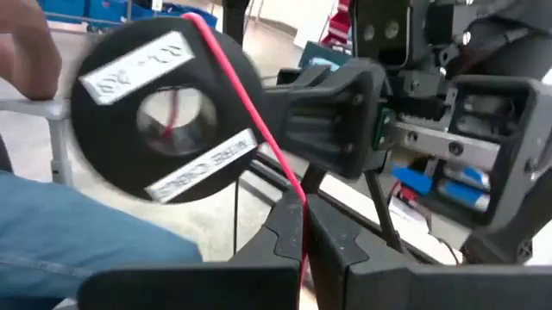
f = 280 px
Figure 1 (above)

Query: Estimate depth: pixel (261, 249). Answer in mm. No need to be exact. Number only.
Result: 63
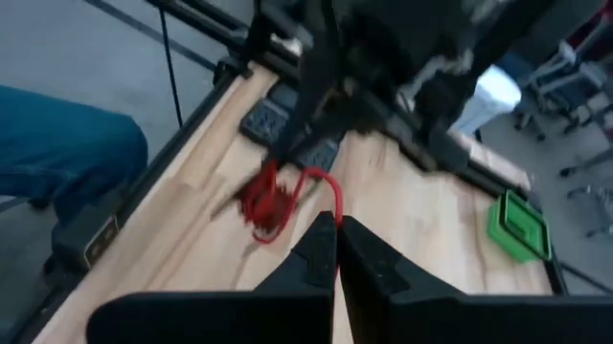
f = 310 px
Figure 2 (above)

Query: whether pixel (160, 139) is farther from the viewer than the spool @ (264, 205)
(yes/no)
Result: Yes
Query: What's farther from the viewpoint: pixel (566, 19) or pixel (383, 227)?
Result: pixel (566, 19)
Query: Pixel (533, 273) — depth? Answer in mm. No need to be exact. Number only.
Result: 610
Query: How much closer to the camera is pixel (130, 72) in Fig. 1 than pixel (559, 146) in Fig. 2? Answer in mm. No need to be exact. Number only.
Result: 3216
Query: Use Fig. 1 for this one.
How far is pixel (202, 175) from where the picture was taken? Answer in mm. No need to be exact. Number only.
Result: 107
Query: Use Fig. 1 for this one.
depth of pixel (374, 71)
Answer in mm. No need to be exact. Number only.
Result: 127
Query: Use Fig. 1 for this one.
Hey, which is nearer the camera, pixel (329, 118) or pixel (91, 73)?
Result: pixel (91, 73)
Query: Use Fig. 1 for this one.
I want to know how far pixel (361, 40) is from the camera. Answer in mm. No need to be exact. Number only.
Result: 175
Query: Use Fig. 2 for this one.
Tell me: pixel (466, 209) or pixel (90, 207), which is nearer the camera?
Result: pixel (90, 207)
